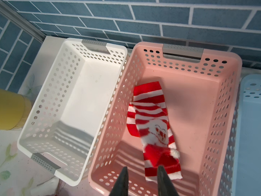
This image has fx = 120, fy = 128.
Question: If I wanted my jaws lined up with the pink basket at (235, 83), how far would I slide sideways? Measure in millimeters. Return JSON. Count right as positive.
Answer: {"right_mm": 168}

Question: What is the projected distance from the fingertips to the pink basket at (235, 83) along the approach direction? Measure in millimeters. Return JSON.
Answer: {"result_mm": 143}

